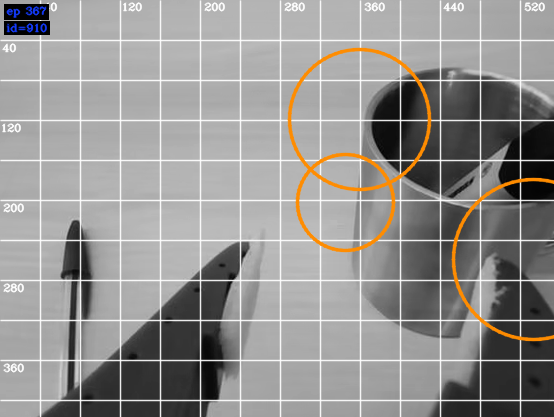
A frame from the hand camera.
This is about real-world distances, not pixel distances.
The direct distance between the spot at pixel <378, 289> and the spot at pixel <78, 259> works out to 19.6 cm.
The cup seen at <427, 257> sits 16.3 cm from the camera.
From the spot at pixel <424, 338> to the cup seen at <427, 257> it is 7.3 cm.
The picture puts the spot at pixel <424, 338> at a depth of 20.6 cm.
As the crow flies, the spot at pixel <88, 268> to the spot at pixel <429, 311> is 21.5 cm.
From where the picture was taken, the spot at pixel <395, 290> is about 19.1 cm away.
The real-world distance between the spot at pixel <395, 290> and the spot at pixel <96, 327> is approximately 18.2 cm.
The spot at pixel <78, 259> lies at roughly 21.8 cm from the camera.
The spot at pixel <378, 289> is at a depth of 20.2 cm.
